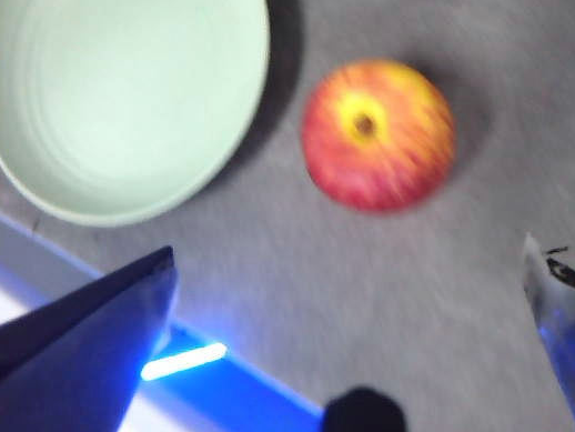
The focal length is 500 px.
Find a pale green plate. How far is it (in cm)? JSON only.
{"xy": [130, 10], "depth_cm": 32.7}
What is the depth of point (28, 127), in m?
0.322
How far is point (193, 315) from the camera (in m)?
0.295
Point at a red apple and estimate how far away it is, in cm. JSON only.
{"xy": [380, 124], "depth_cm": 21.8}
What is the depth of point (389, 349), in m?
0.266
